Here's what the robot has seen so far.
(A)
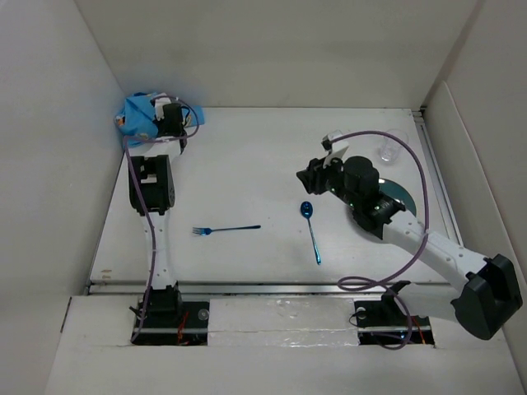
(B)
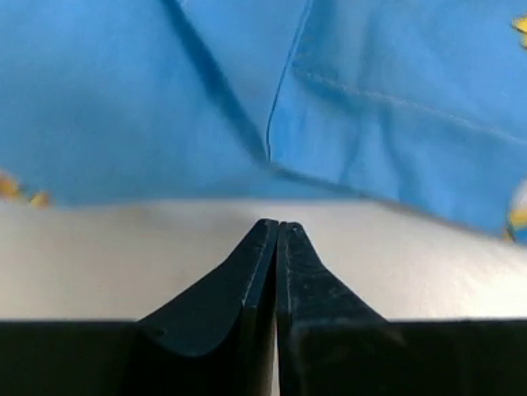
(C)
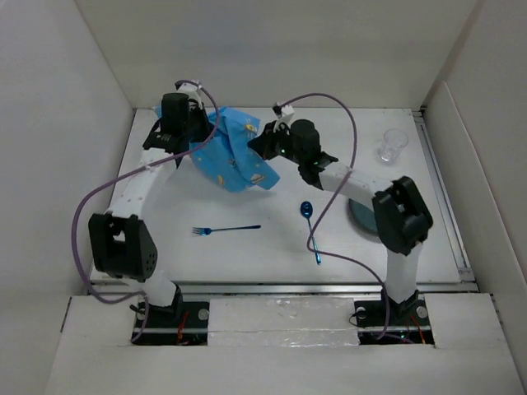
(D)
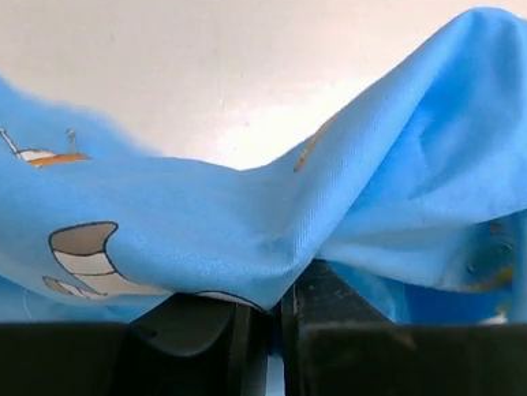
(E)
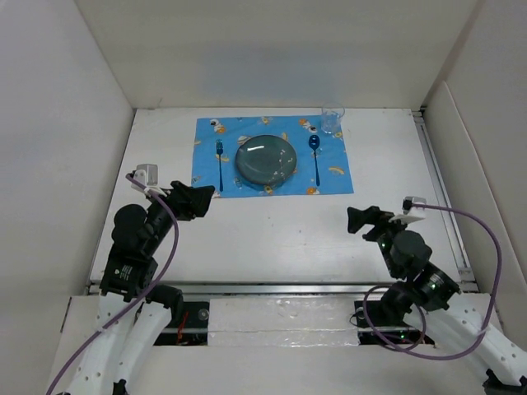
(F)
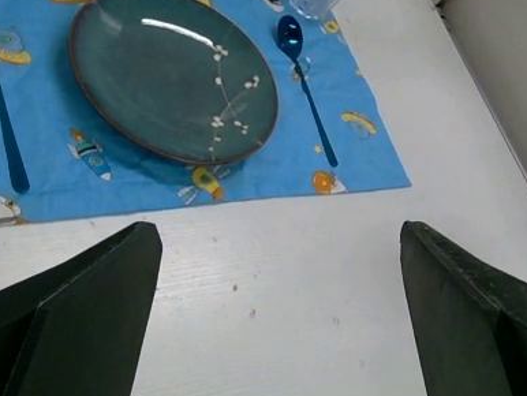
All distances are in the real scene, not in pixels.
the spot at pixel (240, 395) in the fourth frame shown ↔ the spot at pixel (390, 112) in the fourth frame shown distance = 3 inches.
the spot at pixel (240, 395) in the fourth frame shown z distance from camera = 3 inches.
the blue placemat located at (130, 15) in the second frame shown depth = 6 inches.
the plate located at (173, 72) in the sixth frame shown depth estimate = 21 inches.
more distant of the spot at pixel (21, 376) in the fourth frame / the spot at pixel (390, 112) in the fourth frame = The spot at pixel (390, 112) in the fourth frame.
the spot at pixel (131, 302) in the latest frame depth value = 5 inches.
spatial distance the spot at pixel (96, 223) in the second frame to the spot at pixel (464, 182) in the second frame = 5 inches.
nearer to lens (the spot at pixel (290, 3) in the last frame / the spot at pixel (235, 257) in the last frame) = The spot at pixel (235, 257) in the last frame.
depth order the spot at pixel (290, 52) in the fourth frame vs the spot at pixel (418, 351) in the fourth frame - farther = The spot at pixel (290, 52) in the fourth frame.
